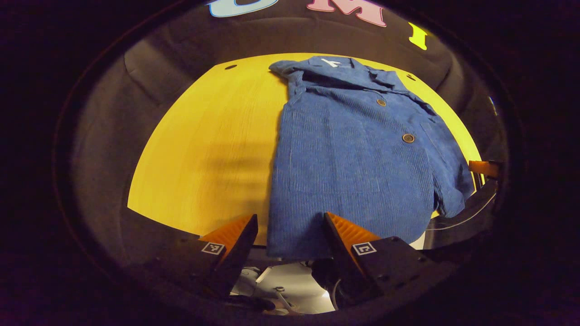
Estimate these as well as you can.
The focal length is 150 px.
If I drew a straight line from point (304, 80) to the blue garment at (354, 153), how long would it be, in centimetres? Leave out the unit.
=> 21.5
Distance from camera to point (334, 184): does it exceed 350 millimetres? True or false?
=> False
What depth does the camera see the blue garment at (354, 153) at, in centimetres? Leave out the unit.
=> 18.3
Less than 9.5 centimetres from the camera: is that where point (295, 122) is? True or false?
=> False
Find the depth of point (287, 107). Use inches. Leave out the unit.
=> 9.1
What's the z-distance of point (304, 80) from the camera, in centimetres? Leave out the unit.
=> 26.3
